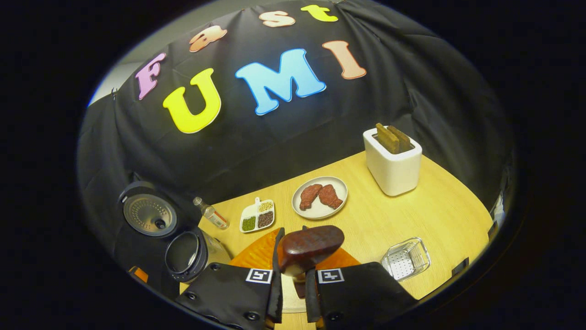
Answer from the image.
[request] What's the distance from my viewpoint to the spot at pixel (292, 127)?
a. 682mm
b. 1188mm
[reply] a.
[request] What is the depth value of the wooden spoon at (311, 245)?
a. 29mm
b. 136mm
c. 14mm
d. 63mm
[reply] d.
[request] Depth estimate for the spot at pixel (277, 136), please.
a. 689mm
b. 451mm
c. 1055mm
[reply] a.
[request] How much farther from the camera is the spot at pixel (211, 176) than the spot at pixel (295, 67)?
a. 171mm
b. 330mm
[reply] a.
[request] depth from camera for the spot at pixel (202, 160)
a. 674mm
b. 1467mm
c. 310mm
[reply] a.
[request] need distance the wooden spoon at (311, 245) to the spot at pixel (211, 176)
a. 806mm
b. 467mm
[reply] a.
[request] How much is the distance from the spot at pixel (338, 68) to the spot at pixel (277, 136)?
a. 1029mm
b. 269mm
c. 526mm
d. 137mm
[reply] c.
[request] What's the z-distance of the spot at pixel (338, 68) from the camera?
a. 983mm
b. 193mm
c. 571mm
d. 332mm
[reply] c.
